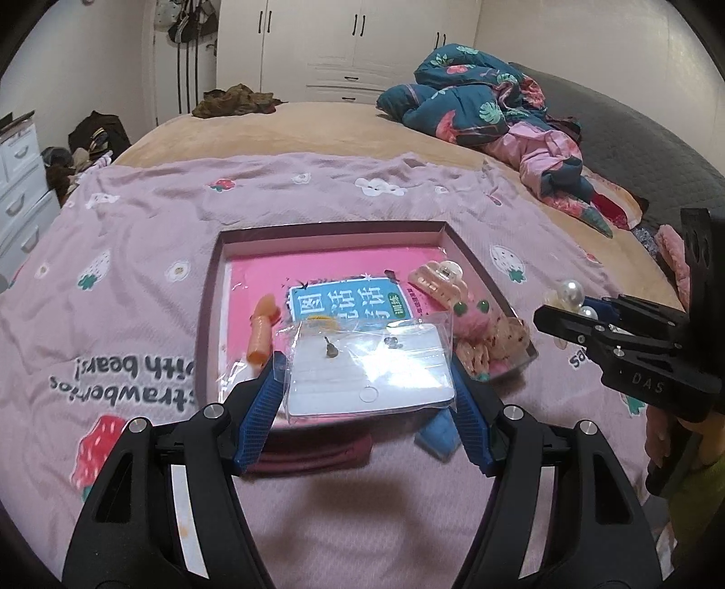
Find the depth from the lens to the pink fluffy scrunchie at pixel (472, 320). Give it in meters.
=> 0.24 meters
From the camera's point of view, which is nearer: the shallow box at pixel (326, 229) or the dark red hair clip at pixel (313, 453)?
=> The dark red hair clip
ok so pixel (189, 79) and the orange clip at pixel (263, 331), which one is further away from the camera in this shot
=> Pixel (189, 79)
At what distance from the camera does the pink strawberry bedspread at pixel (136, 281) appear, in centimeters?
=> 25 centimeters
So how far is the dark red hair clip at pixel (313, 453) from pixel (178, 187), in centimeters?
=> 48 centimeters
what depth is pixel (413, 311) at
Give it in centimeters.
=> 30 centimeters
